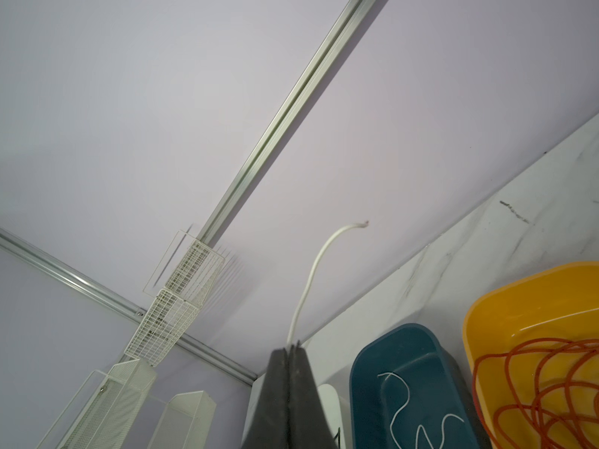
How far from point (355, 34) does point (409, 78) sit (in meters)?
0.112

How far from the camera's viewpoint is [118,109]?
47.4 centimetres

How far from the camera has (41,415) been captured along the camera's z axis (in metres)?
0.526

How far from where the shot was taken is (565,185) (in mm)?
389

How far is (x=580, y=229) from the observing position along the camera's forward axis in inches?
13.61

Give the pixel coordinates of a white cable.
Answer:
[314,268]

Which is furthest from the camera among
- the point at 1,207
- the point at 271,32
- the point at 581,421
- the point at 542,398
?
the point at 1,207

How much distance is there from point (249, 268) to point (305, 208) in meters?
0.226

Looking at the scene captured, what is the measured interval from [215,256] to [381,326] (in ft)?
1.292

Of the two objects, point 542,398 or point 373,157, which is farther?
point 373,157

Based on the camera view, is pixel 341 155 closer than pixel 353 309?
Yes

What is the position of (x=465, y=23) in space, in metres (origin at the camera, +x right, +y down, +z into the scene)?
(0.248, -0.283, 0.384)

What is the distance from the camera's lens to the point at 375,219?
0.558m

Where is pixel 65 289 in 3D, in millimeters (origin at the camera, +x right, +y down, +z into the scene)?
(-669, 172, 688)

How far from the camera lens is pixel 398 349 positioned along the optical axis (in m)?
0.423

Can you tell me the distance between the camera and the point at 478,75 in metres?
0.417

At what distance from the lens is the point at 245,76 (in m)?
0.432

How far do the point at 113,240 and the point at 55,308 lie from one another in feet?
0.783
